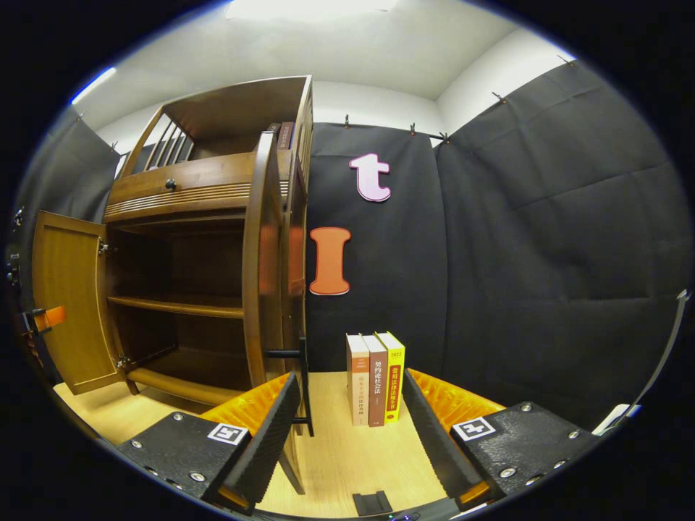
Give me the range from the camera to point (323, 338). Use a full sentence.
Point (323, 338) appears at a camera distance of 99 centimetres.
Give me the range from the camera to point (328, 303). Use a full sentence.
Point (328, 303) appears at a camera distance of 101 centimetres.
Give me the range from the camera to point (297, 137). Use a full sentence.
Point (297, 137) appears at a camera distance of 50 centimetres.
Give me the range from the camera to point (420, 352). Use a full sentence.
Point (420, 352) appears at a camera distance of 102 centimetres.
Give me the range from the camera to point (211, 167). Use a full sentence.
Point (211, 167) appears at a camera distance of 45 centimetres.
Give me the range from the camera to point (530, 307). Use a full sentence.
Point (530, 307) appears at a camera distance of 62 centimetres.
